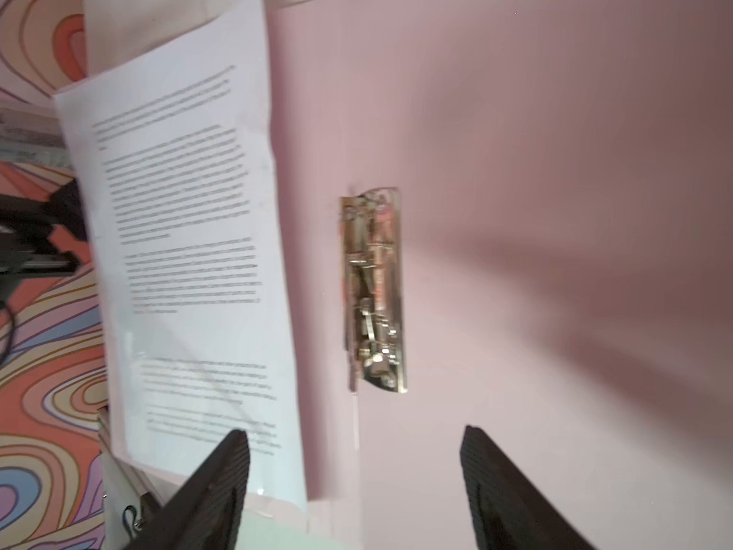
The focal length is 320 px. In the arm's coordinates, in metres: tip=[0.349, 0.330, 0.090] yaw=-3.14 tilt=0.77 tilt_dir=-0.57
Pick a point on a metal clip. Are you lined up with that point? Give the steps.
Metal clip: pixel (369, 221)
Spot straight below the gripper: (443, 369)
Offset right in the picture ≈ -0.040 m
Offset up in the picture ≈ 0.066 m
Picture right, in the arm's axes = (cos(yaw), sin(yaw)) = (cos(-3.14), sin(-3.14)) = (-1.000, -0.002)
Picture up, in the arm's axes = (-sin(yaw), cos(yaw)) = (0.002, -1.000)
Move = offset right * picture right + offset up * picture up = -0.040 * (-1.000, -0.002) + 0.066 * (0.002, -1.000) = (0.040, -0.066) m
New position = tip + move = (0.349, 0.330) + (0.040, -0.066) = (0.389, 0.264) m
Distance to move = sqrt(0.040^2 + (-0.066)^2) = 0.077 m
Lined up (within 0.02 m)? 0.077 >= 0.02, so no
